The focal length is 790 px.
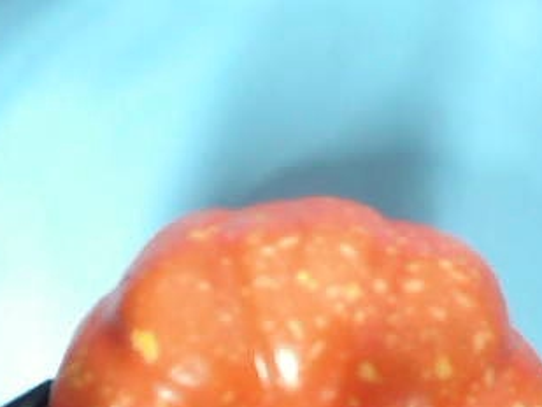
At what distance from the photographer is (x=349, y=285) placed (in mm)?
105

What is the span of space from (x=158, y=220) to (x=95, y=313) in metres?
0.058

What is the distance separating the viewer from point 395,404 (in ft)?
0.331

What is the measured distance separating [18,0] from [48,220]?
1.79 inches

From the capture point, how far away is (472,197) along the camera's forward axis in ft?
0.556

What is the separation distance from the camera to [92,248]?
17.3 cm

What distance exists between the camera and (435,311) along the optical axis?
10.6 centimetres

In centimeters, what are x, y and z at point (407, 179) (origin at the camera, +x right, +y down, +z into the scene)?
(3.0, -0.5, 17.1)

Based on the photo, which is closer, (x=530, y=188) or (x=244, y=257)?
(x=244, y=257)

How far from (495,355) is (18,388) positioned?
0.364ft

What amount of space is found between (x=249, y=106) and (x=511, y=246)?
6.4 centimetres

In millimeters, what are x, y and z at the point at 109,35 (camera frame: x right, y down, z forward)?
(-34, -35, 171)

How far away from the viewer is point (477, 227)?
0.170 m

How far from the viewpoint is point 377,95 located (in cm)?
17.1

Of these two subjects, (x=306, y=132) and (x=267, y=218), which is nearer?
(x=267, y=218)

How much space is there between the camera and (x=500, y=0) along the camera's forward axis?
6.47 inches

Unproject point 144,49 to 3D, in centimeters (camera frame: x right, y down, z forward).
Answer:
(-2.7, -3.3, 17.2)

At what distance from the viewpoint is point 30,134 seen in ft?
0.564

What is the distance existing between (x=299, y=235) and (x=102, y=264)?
76 mm

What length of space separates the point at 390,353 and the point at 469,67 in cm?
8.6

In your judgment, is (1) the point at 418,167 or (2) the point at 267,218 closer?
(2) the point at 267,218
